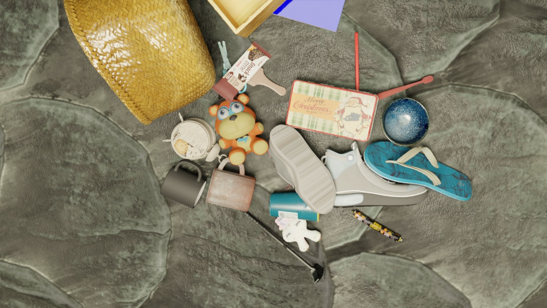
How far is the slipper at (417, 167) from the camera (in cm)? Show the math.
Edge pixels: (363, 154), (471, 184)
Real size parallel to the image plane ≈ 26.7 cm
Size in pixels = √((471 - 363)² + (184 - 154)²) = 112 px
Focal length ≈ 430 px
Depth = focal length × real size / size in pixels = 430 × 26.7 / 112 = 102.5 cm
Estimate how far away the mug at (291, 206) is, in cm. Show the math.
Edge pixels: (269, 209), (319, 215)
Real size parallel to the image plane ≈ 12.4 cm
Size in pixels = √((319 - 269)² + (215 - 209)²) = 50 px
Depth = focal length × real size / size in pixels = 430 × 12.4 / 50 = 106.6 cm
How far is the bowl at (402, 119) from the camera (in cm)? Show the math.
Edge pixels: (405, 97), (406, 146)
Real size parallel to the image plane ≈ 11.7 cm
Size in pixels = √((406 - 405)² + (146 - 97)²) = 49 px
Depth = focal length × real size / size in pixels = 430 × 11.7 / 49 = 102.7 cm
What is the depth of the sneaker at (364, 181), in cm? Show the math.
Edge pixels: (336, 192), (428, 190)
Real size parallel to the image plane ≈ 22.5 cm
Size in pixels = √((428 - 336)² + (192 - 190)²) = 92 px
Depth = focal length × real size / size in pixels = 430 × 22.5 / 92 = 105.2 cm
